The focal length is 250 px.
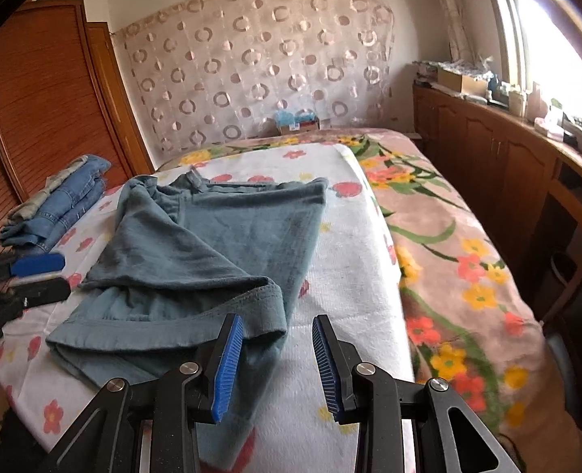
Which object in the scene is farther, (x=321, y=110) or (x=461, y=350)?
(x=321, y=110)

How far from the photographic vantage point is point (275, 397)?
0.361 feet

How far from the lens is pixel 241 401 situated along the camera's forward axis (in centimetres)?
11.1

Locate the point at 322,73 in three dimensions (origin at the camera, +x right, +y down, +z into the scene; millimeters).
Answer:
(253, -1263, 1717)

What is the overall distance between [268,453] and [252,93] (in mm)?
2161

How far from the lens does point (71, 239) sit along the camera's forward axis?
0.317 meters

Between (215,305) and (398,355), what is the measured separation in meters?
0.123

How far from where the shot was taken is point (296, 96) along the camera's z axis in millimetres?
1851

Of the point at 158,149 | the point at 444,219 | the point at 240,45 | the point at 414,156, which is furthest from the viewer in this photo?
the point at 158,149

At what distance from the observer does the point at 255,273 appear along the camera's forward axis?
0.193 m

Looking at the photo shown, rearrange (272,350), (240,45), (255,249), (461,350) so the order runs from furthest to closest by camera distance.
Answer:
(240,45)
(461,350)
(255,249)
(272,350)

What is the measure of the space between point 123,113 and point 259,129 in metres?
1.205

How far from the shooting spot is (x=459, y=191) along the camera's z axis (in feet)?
4.573

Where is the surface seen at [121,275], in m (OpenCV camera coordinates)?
(-0.141, 0.030, 0.182)

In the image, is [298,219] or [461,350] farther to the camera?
[461,350]

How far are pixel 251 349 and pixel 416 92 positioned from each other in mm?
2197

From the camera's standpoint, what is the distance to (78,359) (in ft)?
0.428

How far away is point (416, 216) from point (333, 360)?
0.663 metres

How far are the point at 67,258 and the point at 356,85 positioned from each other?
207.2cm

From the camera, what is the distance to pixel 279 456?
0.084 m

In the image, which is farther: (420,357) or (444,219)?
(444,219)

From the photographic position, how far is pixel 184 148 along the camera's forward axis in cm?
210.3

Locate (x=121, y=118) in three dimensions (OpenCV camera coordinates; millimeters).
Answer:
(-1392, -1039, 1682)
